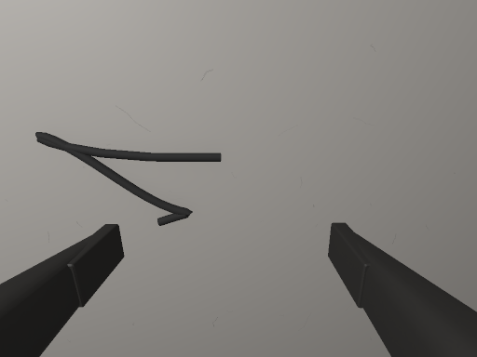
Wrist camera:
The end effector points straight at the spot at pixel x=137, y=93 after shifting 2.6 inches left and 3.0 inches up.
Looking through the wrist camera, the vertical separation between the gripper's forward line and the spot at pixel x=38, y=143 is 1.6 inches up.
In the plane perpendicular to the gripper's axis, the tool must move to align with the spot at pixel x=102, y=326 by 4.9 inches left and 5.3 inches down.
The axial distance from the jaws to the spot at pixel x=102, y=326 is 2.6 inches.
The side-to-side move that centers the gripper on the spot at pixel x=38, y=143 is 5.7 inches left.
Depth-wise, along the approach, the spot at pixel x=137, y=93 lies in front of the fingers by 2.8 inches.
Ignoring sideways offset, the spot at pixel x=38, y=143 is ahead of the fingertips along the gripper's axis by 2.7 inches.
